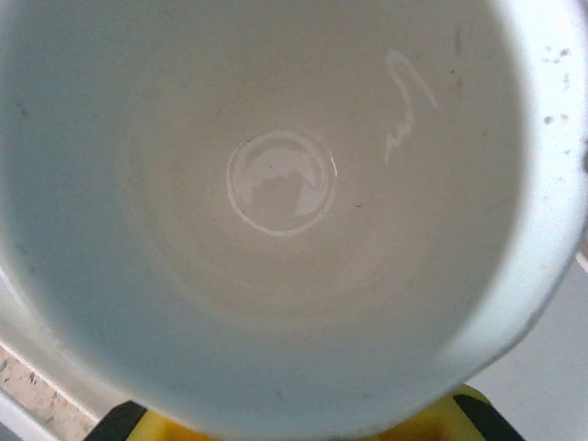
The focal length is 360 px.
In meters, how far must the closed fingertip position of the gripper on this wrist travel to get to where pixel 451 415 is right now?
0.043

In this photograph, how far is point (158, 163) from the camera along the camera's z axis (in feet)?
0.331

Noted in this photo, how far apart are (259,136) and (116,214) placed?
0.240ft

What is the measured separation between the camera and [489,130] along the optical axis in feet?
0.207

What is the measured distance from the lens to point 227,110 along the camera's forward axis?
121 millimetres

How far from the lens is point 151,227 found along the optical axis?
8.9 centimetres

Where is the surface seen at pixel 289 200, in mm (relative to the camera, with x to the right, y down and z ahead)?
(-2, -9, 140)

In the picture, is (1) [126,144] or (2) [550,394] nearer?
(1) [126,144]

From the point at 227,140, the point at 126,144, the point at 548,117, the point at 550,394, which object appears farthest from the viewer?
the point at 550,394

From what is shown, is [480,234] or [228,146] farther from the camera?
[228,146]

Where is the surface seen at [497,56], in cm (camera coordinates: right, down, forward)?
(3.3, -2.7, 5.8)

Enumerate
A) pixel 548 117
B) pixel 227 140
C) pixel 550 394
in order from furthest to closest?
pixel 550 394 → pixel 227 140 → pixel 548 117

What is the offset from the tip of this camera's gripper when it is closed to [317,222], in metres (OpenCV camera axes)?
(0.007, -0.035, 0.044)

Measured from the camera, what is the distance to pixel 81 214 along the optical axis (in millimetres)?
67

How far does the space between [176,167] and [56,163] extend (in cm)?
4.6

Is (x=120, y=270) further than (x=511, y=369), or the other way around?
(x=511, y=369)

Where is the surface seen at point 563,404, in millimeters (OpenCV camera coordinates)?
(130, 88, 173)

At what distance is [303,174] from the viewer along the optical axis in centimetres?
14.1

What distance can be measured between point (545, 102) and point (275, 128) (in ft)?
0.322

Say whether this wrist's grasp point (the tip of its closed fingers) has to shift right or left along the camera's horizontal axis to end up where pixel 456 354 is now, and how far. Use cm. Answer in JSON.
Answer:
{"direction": "right", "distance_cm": 2.2}

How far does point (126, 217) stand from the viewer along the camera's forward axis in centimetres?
8.1

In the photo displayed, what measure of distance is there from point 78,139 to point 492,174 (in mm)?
78

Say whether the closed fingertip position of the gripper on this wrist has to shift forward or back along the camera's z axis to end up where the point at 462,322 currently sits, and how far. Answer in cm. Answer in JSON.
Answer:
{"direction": "back", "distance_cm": 3.9}

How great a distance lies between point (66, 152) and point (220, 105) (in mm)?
58

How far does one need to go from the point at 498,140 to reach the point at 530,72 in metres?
0.011

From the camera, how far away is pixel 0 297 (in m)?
0.161

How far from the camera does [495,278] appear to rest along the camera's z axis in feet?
0.172
